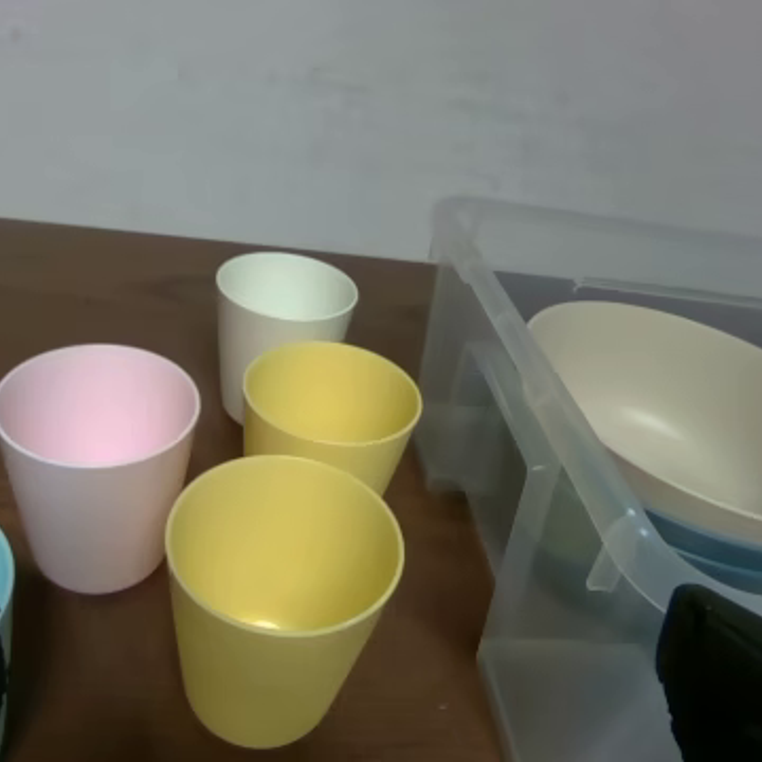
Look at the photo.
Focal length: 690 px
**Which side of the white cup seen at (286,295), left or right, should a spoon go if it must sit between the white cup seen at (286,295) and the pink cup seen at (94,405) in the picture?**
Left.

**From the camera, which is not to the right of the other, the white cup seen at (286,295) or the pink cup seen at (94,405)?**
The pink cup.

